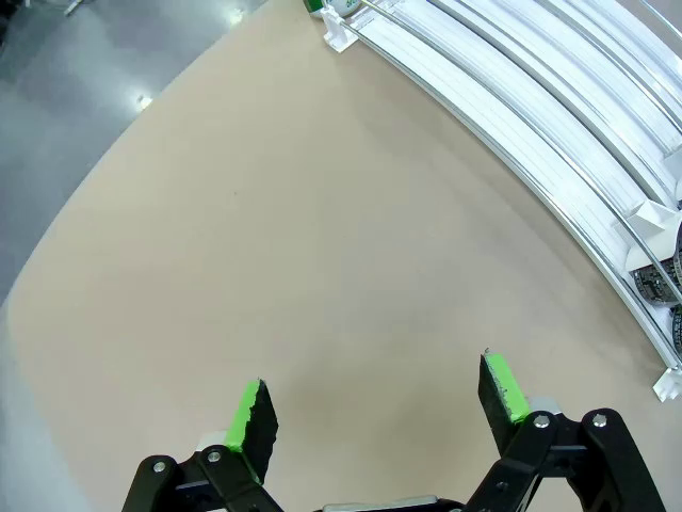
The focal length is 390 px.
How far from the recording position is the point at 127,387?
0.922ft

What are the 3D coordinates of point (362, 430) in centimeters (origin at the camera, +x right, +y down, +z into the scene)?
(1.5, 11.3, 24.1)

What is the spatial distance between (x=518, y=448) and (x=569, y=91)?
0.850 ft

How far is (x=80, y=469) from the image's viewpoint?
0.286 metres

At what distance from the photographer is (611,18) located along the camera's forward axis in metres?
0.226

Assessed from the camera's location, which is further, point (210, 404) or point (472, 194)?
point (210, 404)

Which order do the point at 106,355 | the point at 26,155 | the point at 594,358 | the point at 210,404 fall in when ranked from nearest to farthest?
the point at 594,358 → the point at 210,404 → the point at 106,355 → the point at 26,155

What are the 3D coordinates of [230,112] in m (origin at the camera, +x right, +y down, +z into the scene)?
(-0.088, -0.119, 0.287)

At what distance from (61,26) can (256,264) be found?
2.785 meters

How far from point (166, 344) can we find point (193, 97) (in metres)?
0.207

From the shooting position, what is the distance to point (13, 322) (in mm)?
327

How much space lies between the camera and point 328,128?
0.881ft

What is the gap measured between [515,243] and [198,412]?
25.7 centimetres

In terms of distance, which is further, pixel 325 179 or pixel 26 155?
pixel 26 155

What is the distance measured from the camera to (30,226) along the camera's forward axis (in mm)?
1500

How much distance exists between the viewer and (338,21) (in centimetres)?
25.8

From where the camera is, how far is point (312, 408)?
0.249 meters

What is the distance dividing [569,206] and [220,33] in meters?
1.611

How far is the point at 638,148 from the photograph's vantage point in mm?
215

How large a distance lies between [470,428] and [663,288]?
0.152 meters

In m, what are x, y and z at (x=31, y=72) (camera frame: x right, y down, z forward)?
(-2.035, -1.241, 1.716)

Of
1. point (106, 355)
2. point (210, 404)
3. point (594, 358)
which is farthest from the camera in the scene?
point (106, 355)
